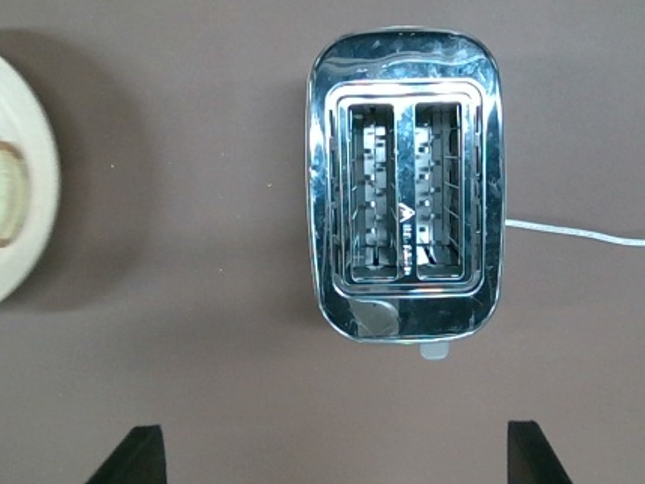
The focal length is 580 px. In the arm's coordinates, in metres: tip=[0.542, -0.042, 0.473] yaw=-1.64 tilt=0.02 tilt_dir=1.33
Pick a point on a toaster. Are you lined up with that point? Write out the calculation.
Toaster: pixel (408, 205)
Going straight down, the gripper lands at: (367, 251)
Offset right in the image ≈ 0.032 m
Offset up in the image ≈ 0.038 m
Image right, in the arm's axes = (cos(yaw), sin(yaw)) = (cos(-1.64), sin(-1.64)) = (-0.069, -0.998)
Image up, in the arm's axes = (-sin(yaw), cos(yaw)) = (0.998, -0.069)
Move = offset right × image right + offset up × image up = 0.032 × (-0.069, -0.998) + 0.038 × (0.998, -0.069) = (0.036, -0.035) m
New position = tip + move = (0.542, -0.042) + (0.036, -0.035) = (0.578, -0.077) m
Length of the move = √(0.036² + (-0.035)²) = 0.050 m
Lined up (within 0.02 m)? 0.050 ≥ 0.02, so no
